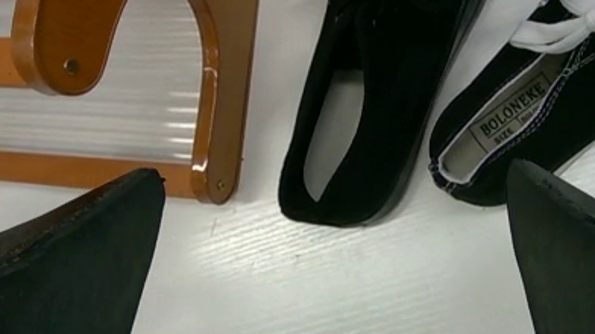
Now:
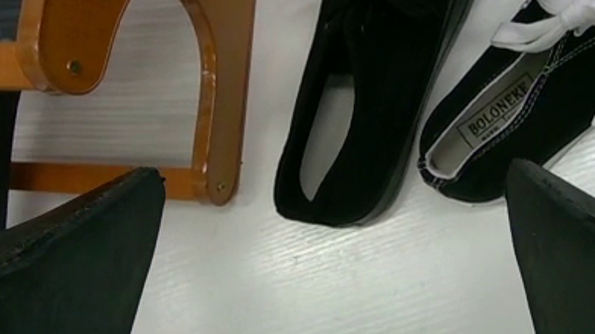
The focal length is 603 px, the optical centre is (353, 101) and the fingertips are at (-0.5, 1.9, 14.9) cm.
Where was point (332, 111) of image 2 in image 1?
[338, 108]
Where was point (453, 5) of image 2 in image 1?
[467, 0]
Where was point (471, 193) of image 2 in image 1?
[482, 197]
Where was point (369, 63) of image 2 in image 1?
[380, 59]
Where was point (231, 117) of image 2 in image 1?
[233, 113]
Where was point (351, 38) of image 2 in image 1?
[362, 33]
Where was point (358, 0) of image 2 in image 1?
out of view
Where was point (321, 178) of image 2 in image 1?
[327, 178]
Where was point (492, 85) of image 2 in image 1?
[509, 86]
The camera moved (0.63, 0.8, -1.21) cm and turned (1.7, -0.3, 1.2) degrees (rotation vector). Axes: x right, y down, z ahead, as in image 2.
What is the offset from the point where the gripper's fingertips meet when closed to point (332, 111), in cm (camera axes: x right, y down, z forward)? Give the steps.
Same point in image 1: (338, 108)
Lens distortion: small
Corrected for the turn = (338, 108) rotated by (-1.7, 0.3, -1.2) degrees = (341, 126)
Shift in y = 126 − 111 = 15 px
Pixels from centre = 126 − 101 = 25 px
Depth = (focal length × move down − pixels from centre × move ahead) ÷ shift = (603 × 0.8 − 25 × (-1.21)) ÷ 15 = (482.4 − (-30.25)) ÷ 15 = 512.65 ÷ 15 = 34.2 cm
Right of the camera = (x − centre x) × depth ÷ focal length = (332 − 353) × 34.2 ÷ 603 = -1.2 cm
Down from the camera = (y − centre y) × depth ÷ focal length = (111 − 101) × 34.2 ÷ 603 = 0.6 cm
From the fingertips = (right, down, depth) − fingertips = (-1.2, 0.6, 34.2) − (-0.5, 1.9, 14.9) = (-0.7, -1.3, 19.3) cm
Between the fingers? no
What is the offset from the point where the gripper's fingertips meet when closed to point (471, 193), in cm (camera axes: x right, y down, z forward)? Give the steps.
Same point in image 1: (482, 197)
Lens distortion: small
Corrected for the turn = (482, 197) rotated by (-1.7, 0.3, -1.2) degrees = (488, 213)
Shift in y = 213 − 193 = 20 px
Pixels from centre = 213 − 101 = 112 px
Depth = (focal length × move down − pixels from centre × move ahead) ÷ shift = (603 × 0.8 − 112 × (-1.21)) ÷ 20 = (482.4 − (-135.52)) ÷ 20 = 617.92 ÷ 20 = 30.9 cm
Right of the camera = (x − centre x) × depth ÷ focal length = (471 − 353) × 30.9 ÷ 603 = 6.0 cm
Down from the camera = (y − centre y) × depth ÷ focal length = (193 − 101) × 30.9 ÷ 603 = 4.7 cm
From the fingertips = (right, down, depth) − fingertips = (6.0, 4.7, 30.9) − (-0.5, 1.9, 14.9) = (6.5, 2.8, 16.0) cm
Between the fingers? no
